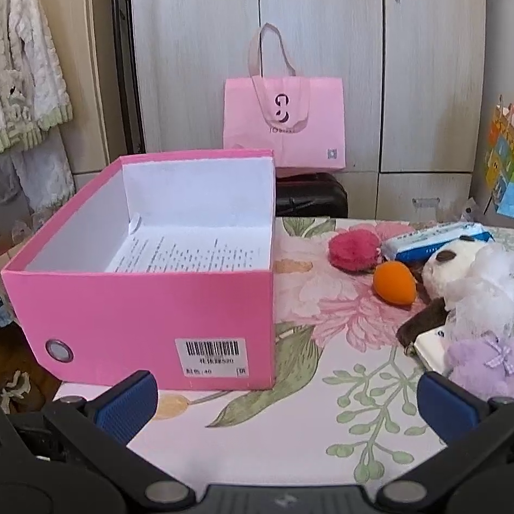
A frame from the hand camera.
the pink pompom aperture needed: 6 cm
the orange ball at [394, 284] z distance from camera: 39 cm
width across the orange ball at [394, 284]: 4 cm
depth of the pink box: 24 cm
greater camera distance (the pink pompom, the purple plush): The pink pompom
